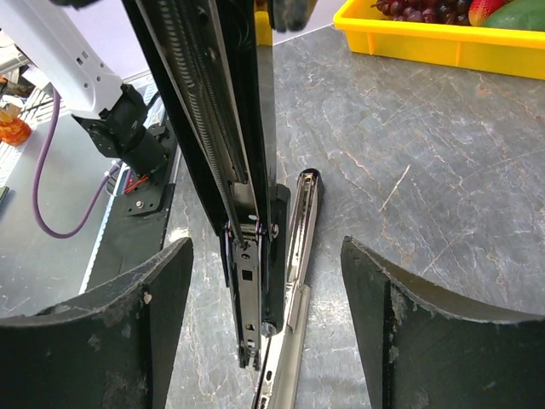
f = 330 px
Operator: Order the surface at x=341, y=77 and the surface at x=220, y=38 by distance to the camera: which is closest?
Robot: the surface at x=220, y=38
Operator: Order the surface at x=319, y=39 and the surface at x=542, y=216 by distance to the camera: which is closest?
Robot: the surface at x=542, y=216
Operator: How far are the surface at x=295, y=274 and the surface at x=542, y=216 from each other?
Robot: roughly 23.8 cm
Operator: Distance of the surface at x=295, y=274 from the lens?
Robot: roughly 34.2 cm
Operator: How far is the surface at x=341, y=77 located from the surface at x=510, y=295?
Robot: roughly 36.8 cm
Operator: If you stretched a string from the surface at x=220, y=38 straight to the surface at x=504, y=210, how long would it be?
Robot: roughly 34.7 cm
